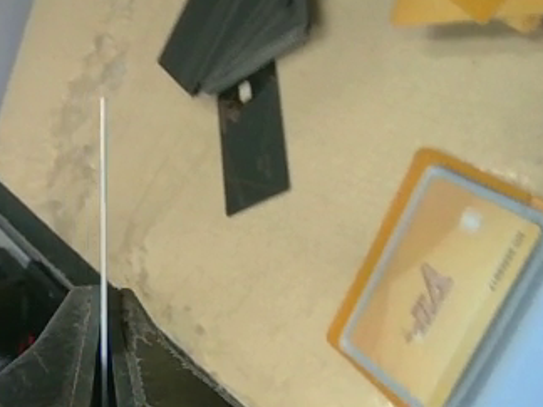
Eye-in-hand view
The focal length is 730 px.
Question: How far away does the spot at (327, 44) sit from the point where this was shot? In inches, please. Digits only.
Answer: 16.1

Question: is the orange-gold card at pixel (446, 288) further away than 6 inches from cam
(Y/N)
Answer: Y

Question: i need the depth for the spot at (533, 242)
In inches, please. Digits only.
Answer: 11.8

Question: camera-to-spot at (351, 15) minus camera-to-spot at (473, 238)? In inches, please. Digits only.
Answer: 3.3

Question: What's the depth to the spot at (186, 257)? In inches, please. Digits only.
Answer: 18.4

Question: Judging from the image, how far is the orange-gold card at pixel (446, 288) from the spot at (533, 242)? In inches, please. Digits only.
Answer: 1.5

Question: Straight-line distance, the spot at (429, 293) to the spot at (327, 44)? In inches, please. Digits only.
Answer: 6.1

Question: What is the depth value of the spot at (429, 293)? In inches, please. Digits only.
Answer: 12.8

